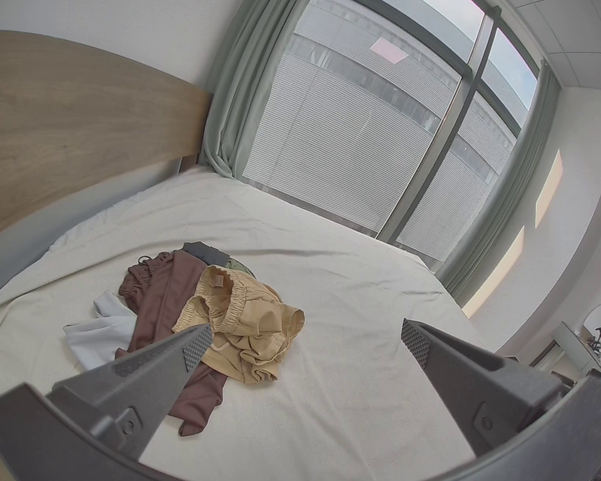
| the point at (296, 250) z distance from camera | 0.885 m |
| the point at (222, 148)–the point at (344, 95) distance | 0.920 m |
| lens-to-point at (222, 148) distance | 1.169 m |
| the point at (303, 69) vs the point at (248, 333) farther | The point at (303, 69) |
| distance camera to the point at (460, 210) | 1.575 m |
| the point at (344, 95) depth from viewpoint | 1.218 m |
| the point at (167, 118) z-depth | 0.712 m |
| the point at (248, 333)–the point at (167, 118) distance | 0.921 m |
